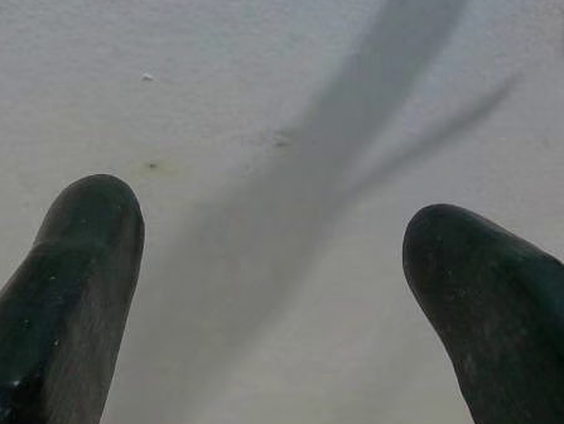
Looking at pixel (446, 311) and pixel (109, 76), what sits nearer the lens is pixel (446, 311).
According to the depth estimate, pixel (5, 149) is 28 centimetres from the camera.
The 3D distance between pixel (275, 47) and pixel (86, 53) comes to 10 centimetres.
